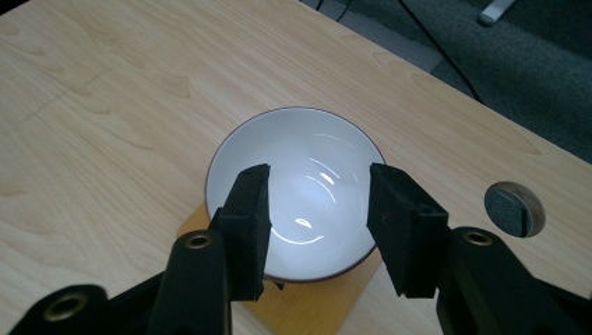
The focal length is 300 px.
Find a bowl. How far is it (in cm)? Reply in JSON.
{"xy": [319, 152], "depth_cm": 20.1}
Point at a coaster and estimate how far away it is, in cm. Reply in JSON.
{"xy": [307, 309], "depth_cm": 21.5}
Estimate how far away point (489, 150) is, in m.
0.278
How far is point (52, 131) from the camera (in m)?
0.282
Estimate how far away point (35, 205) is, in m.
0.251
